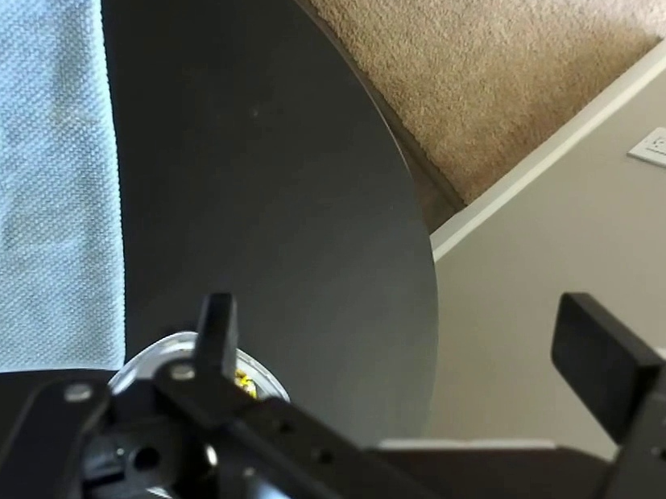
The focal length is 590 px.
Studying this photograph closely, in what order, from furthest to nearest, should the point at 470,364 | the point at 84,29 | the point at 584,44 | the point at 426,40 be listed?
the point at 584,44 → the point at 426,40 → the point at 470,364 → the point at 84,29

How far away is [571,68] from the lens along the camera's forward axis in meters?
1.476

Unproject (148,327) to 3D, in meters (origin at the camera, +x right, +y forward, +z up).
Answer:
(-0.183, 0.571, -0.077)

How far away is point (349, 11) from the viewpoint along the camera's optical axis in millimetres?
1274

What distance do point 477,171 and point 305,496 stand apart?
4.922 ft

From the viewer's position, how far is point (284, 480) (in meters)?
0.083

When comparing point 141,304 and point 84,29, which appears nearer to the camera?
point 84,29

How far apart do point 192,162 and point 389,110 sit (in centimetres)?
93.3

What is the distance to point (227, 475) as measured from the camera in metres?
0.092

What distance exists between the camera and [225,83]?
507 millimetres

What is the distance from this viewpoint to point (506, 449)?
10.1 centimetres

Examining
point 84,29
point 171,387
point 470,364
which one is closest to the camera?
point 171,387

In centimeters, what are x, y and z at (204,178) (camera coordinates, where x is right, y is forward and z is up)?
(-11.7, 53.2, 6.5)

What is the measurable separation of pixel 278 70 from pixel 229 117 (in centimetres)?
5.8

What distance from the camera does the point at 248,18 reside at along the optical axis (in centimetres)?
49.5

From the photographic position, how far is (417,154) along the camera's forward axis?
1.452 m

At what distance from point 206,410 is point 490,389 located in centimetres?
102.0

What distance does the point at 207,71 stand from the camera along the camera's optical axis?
500mm

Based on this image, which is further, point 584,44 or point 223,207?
point 584,44

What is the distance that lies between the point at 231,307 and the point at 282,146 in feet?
1.352

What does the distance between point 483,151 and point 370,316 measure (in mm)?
973

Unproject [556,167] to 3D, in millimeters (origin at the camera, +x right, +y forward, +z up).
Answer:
(521, 1442, 192)

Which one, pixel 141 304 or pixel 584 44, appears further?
pixel 584 44
